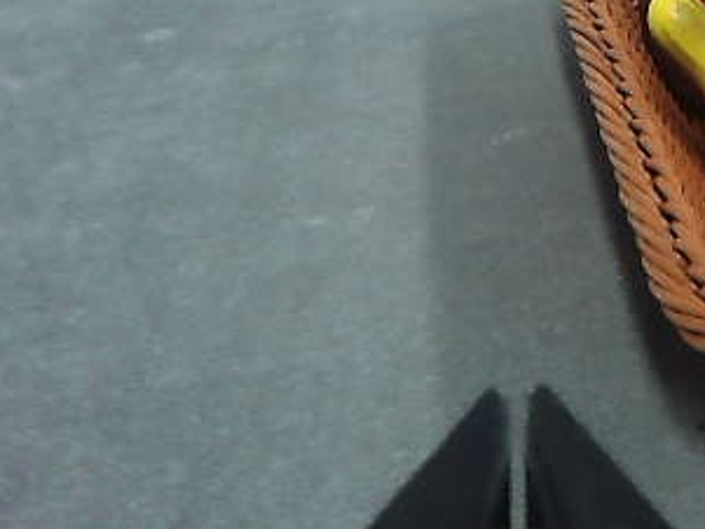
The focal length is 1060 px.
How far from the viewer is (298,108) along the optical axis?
0.448 m

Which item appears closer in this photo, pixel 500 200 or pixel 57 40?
pixel 500 200

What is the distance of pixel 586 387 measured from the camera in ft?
0.945

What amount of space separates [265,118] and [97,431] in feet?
0.563

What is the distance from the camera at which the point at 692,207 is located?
0.256 m

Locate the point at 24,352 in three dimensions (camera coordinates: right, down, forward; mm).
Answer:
(-100, 26, 354)

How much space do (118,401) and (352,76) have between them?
0.194 metres

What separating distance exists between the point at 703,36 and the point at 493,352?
4.28 inches

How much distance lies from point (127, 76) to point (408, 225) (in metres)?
0.199

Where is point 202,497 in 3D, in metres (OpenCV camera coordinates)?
(-0.037, 0.059, 0.289)

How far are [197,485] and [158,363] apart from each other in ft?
0.179

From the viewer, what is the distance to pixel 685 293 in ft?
0.716

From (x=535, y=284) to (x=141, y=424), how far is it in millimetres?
120

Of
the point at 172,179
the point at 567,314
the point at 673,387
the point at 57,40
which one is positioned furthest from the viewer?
the point at 57,40

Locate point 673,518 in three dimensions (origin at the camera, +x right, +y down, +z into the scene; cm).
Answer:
(7.5, 6.0, 24.9)

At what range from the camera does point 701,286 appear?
22.0 cm

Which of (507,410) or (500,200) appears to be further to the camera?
(500,200)

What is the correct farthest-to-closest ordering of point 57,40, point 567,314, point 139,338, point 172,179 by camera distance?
point 57,40 > point 172,179 > point 139,338 > point 567,314

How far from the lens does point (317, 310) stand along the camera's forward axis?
340 mm

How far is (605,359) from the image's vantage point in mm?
294

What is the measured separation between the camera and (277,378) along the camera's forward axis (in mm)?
319

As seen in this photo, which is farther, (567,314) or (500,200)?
(500,200)

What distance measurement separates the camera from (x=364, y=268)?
0.353m
